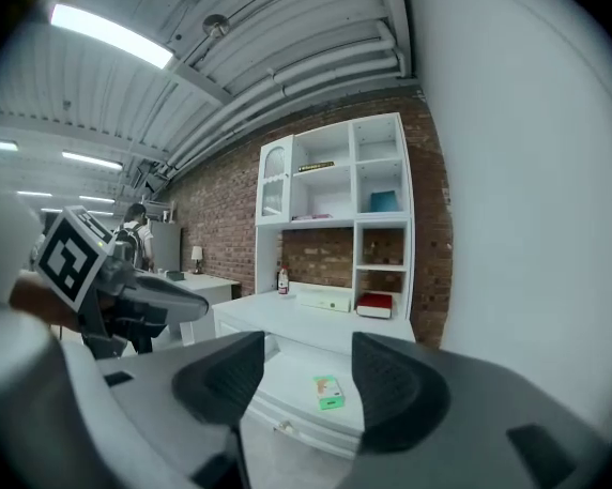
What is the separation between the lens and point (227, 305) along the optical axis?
0.86 m

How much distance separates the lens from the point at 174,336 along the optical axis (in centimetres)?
142.7

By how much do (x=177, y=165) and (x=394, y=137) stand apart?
127.21 inches

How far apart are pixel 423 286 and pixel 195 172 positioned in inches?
135.82

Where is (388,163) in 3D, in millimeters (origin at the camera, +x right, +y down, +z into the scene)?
(462, -460, 802)

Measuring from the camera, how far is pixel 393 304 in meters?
0.90

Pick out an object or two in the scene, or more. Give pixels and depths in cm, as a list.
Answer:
- green box (329, 393): 38.2 cm

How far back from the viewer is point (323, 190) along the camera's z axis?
1205 mm

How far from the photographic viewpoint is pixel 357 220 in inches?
32.97

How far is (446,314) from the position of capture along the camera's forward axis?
32.30 inches

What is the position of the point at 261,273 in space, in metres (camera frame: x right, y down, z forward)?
(-0.338, 0.218, 1.186)

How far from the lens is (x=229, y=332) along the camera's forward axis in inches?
29.61

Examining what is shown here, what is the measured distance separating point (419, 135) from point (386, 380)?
1.51m

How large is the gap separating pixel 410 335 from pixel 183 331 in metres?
1.95

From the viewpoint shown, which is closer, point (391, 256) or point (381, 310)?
point (381, 310)

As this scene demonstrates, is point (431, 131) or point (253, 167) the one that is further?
point (253, 167)

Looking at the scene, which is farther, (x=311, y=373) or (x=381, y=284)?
(x=381, y=284)

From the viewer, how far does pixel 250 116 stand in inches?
59.88
